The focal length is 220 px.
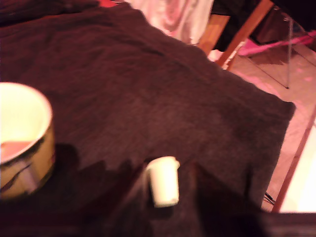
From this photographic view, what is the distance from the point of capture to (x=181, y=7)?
21.52 inches

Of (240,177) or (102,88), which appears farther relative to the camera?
(102,88)

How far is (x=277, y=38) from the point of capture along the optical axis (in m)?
2.123

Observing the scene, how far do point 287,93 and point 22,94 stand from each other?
6.398 ft

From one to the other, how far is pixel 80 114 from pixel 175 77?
0.534ft

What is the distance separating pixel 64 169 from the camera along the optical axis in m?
0.237

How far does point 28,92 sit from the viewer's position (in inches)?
7.79

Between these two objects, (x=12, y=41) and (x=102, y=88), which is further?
(x=12, y=41)

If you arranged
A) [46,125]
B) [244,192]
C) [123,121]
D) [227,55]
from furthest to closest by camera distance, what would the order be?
[227,55] → [123,121] → [244,192] → [46,125]

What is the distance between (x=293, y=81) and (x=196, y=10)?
1.733 meters

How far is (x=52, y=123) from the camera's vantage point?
269 mm

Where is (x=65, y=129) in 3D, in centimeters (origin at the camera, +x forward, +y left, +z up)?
(26.6, 11.1, -1.1)

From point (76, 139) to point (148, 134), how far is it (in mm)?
86

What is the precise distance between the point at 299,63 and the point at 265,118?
2.188 m

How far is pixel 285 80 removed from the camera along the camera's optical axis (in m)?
1.877

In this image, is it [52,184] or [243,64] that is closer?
[52,184]

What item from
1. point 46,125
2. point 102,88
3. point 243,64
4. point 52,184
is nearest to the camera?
point 46,125

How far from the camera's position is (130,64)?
0.363 meters

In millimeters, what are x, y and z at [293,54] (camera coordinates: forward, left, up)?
(2205, -1324, 645)

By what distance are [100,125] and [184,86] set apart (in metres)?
0.148

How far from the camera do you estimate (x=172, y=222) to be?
22.5cm

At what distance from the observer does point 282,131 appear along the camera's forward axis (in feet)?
1.095

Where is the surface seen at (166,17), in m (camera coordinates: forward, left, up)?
(0.618, -0.020, 0.286)
